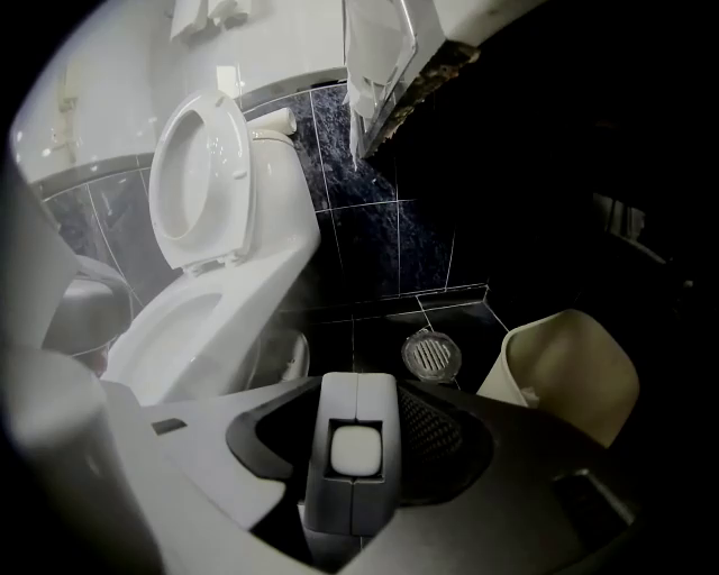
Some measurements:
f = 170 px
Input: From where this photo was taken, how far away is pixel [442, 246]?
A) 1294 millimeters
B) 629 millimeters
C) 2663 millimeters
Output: B)
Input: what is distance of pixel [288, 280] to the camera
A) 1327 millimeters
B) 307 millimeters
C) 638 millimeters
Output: B)
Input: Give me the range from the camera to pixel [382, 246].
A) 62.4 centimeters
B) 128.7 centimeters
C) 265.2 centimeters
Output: A)
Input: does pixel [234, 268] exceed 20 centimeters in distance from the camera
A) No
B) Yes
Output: B)
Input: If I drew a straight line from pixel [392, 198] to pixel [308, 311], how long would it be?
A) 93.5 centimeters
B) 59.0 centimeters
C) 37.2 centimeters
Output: B)
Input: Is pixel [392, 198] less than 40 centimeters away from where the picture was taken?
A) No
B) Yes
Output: A)
